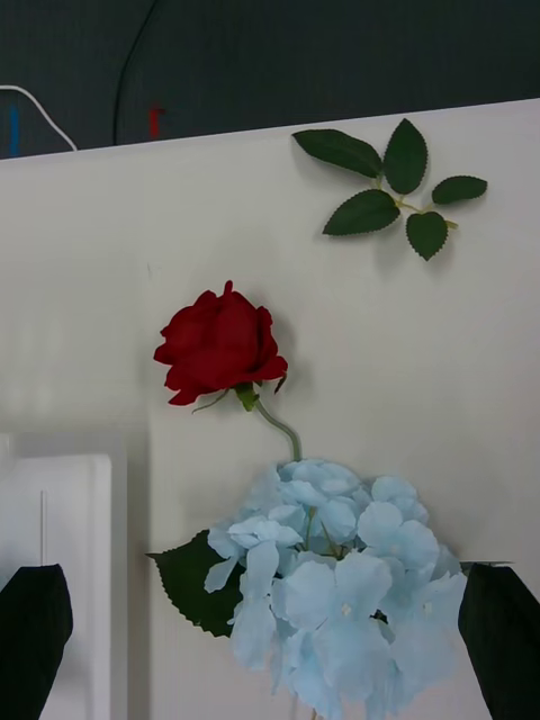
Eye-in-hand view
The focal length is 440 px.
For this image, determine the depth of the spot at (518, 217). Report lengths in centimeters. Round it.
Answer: I'd say 33 cm.
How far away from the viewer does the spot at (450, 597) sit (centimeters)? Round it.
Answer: Approximately 26 cm.
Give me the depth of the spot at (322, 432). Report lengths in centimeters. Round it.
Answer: 34 cm or so.
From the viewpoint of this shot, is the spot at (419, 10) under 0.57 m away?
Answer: No.
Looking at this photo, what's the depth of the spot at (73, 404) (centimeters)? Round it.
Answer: It's roughly 36 cm from the lens.
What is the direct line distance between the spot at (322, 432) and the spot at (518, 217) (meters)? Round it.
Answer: Looks like 0.22 m.
